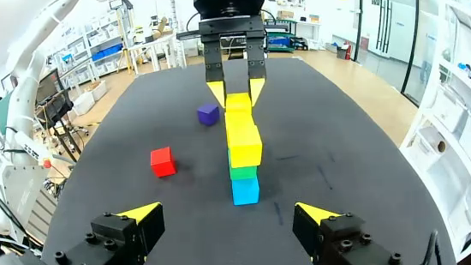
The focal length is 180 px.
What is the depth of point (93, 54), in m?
3.110
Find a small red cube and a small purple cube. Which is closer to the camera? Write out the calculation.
Small red cube: pixel (163, 165), depth ≈ 24.1 cm
Small purple cube: pixel (207, 113), depth ≈ 32.4 cm
Comparison: 24.1 < 32.4
Closer to the camera: small red cube
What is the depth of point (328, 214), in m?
0.078
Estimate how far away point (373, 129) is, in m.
0.311
